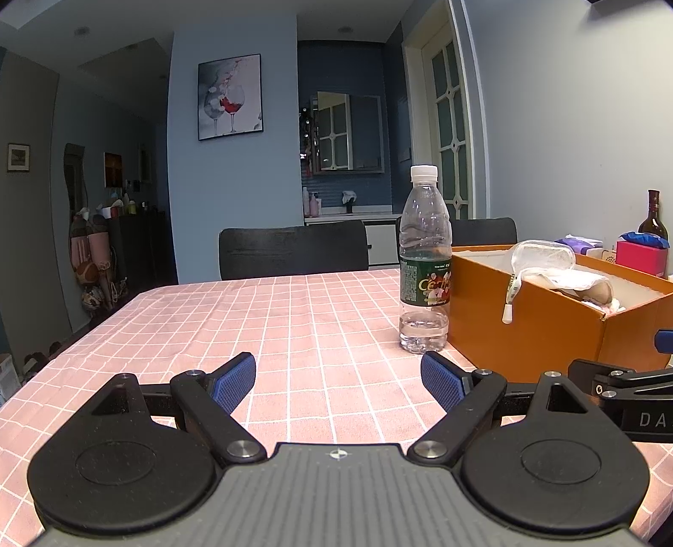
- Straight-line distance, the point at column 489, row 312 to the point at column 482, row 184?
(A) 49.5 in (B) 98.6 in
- (A)
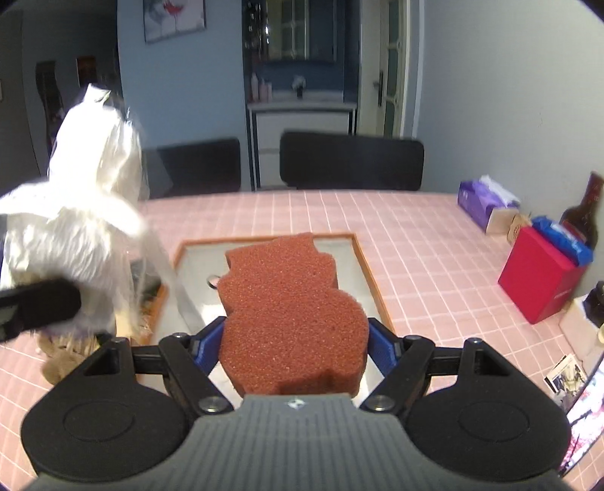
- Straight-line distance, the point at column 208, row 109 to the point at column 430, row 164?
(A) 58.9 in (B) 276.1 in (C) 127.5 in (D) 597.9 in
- (A)
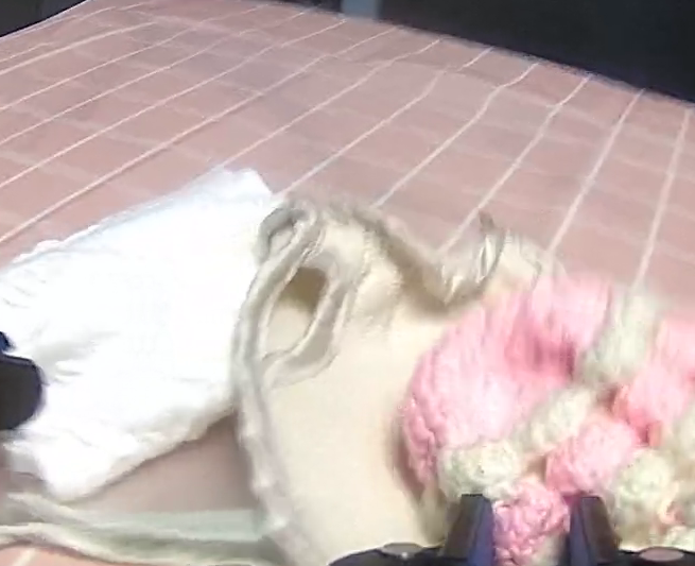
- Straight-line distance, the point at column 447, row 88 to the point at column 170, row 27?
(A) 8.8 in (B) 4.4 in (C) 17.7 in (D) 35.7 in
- (A)
